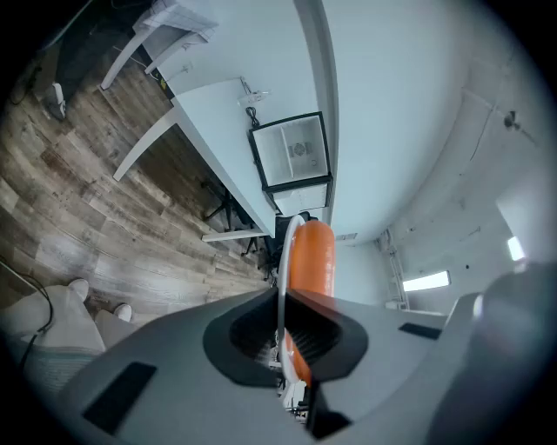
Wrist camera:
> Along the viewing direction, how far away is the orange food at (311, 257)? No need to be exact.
Roughly 0.13 m.
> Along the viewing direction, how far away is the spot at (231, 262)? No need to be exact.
Roughly 1.57 m.
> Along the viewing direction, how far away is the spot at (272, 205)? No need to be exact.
Roughly 1.12 m.
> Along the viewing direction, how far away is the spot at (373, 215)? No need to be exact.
Roughly 2.37 m.
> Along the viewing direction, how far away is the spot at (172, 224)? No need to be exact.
Roughly 0.89 m.
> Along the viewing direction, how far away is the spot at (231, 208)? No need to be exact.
Roughly 1.62 m.
